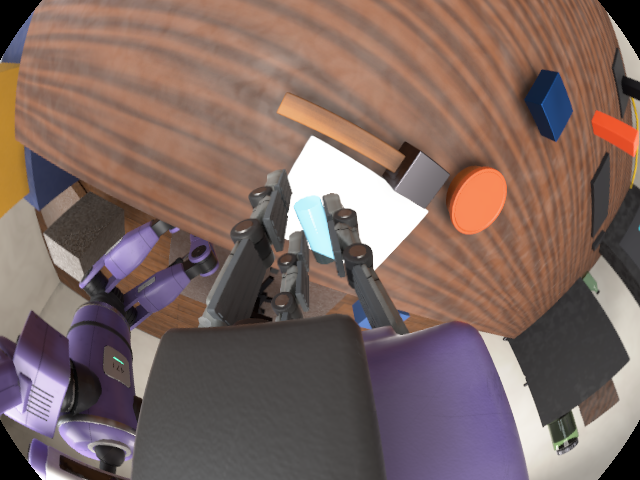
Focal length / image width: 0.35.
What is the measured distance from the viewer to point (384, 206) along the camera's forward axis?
0.32m

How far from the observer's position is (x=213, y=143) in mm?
255

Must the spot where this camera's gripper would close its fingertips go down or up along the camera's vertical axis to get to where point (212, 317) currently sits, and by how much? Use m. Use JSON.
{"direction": "down", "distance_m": 0.037}

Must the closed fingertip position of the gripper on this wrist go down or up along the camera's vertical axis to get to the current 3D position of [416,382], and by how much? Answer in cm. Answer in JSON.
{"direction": "down", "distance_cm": 3.8}

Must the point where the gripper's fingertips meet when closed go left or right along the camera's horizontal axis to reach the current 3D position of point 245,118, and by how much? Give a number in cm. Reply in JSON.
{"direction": "left", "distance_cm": 8.9}

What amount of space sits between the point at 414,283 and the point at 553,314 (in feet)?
4.40

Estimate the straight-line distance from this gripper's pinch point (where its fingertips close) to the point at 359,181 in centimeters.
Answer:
16.8

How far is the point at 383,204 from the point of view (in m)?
0.32

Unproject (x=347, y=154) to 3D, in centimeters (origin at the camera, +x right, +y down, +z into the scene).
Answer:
(3.7, -11.5, 28.0)

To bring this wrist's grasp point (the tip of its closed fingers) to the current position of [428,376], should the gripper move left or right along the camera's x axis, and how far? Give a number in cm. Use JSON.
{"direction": "right", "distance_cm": 2.6}

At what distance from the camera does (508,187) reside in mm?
314

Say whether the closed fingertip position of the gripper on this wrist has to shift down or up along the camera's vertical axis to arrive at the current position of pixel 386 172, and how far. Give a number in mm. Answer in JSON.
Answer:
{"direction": "up", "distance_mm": 82}

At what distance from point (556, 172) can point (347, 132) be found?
525mm

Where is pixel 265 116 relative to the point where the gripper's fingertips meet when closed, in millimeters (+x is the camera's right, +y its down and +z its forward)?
(-63, -143, 88)

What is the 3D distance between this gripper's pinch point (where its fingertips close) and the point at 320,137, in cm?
16.3

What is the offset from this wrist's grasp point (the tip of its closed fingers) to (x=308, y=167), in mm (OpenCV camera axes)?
(-9, -83, 125)

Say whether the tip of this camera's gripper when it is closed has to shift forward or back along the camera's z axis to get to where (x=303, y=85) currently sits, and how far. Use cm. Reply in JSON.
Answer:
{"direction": "forward", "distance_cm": 6.7}

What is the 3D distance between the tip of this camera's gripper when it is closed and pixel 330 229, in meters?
0.03

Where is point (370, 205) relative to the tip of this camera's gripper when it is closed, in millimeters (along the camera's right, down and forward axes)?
(80, -39, 165)

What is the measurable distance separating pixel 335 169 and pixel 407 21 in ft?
0.77
